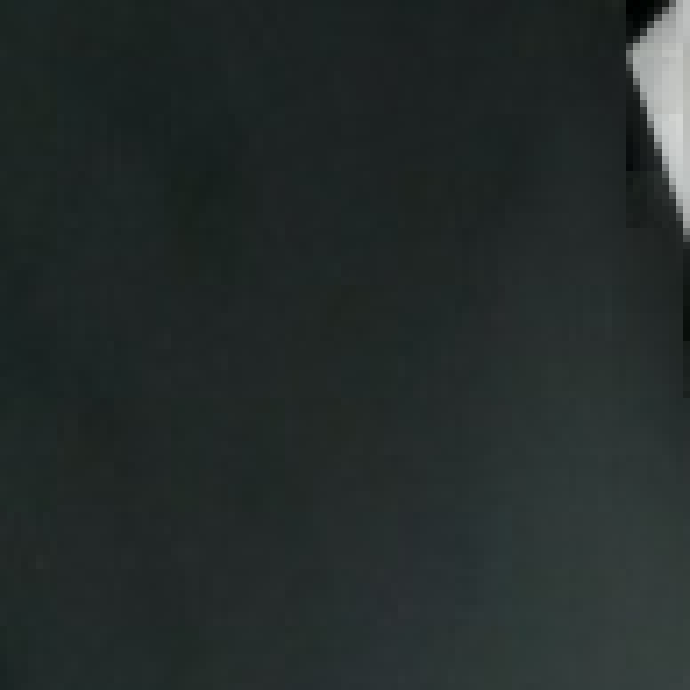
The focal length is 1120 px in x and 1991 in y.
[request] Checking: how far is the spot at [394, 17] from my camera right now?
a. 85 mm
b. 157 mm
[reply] b. 157 mm
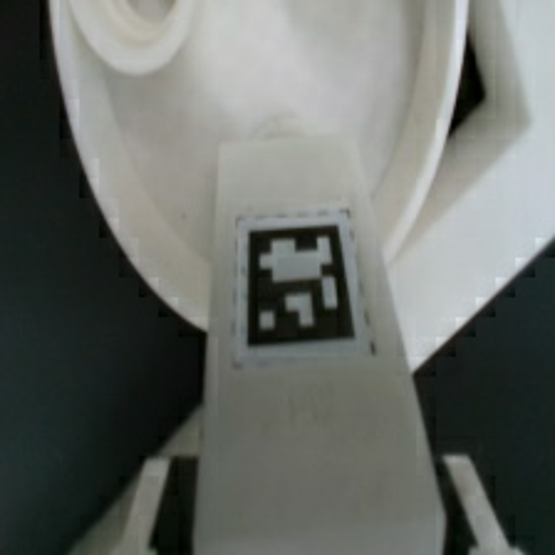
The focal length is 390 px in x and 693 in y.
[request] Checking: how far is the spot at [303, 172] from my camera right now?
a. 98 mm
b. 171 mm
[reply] a. 98 mm
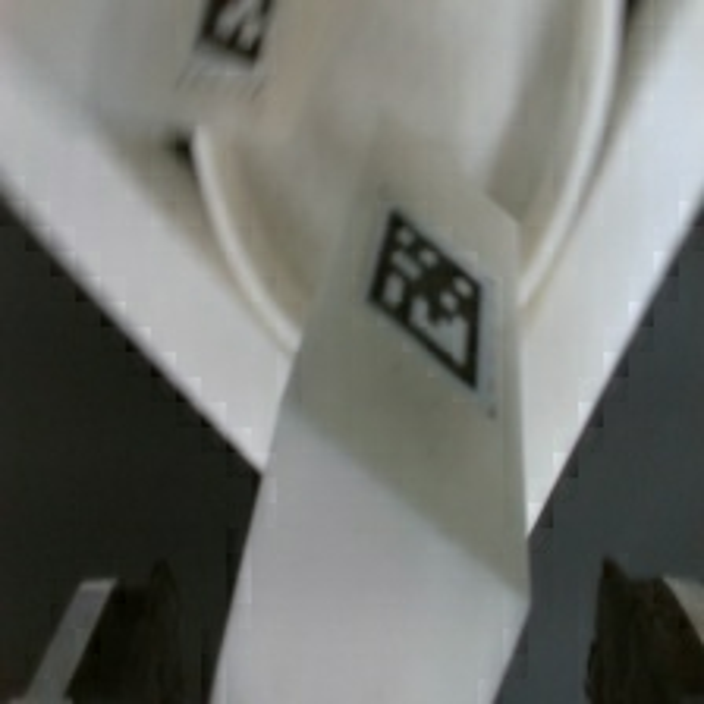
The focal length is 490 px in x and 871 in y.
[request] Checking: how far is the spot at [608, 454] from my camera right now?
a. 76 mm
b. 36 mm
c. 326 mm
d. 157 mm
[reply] d. 157 mm
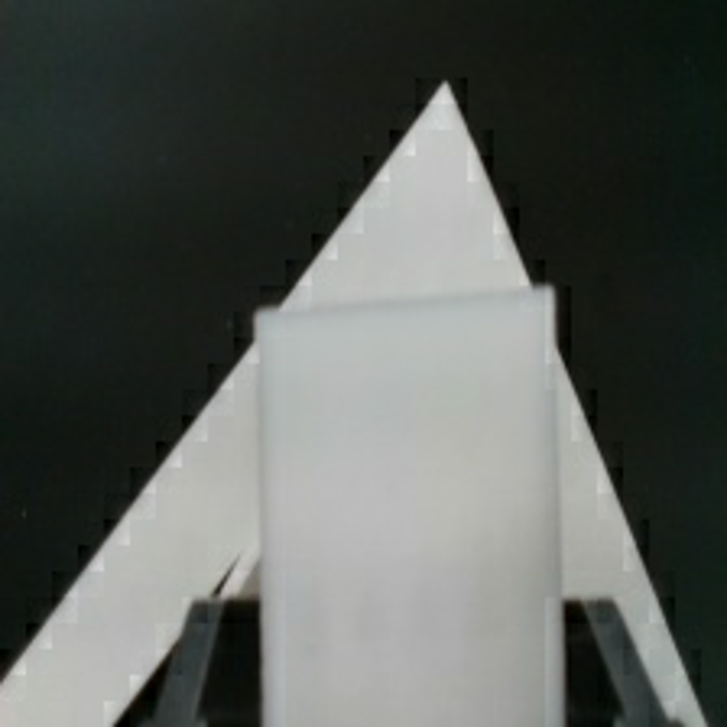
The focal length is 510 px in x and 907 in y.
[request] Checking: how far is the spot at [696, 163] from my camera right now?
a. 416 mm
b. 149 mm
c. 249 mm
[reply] b. 149 mm
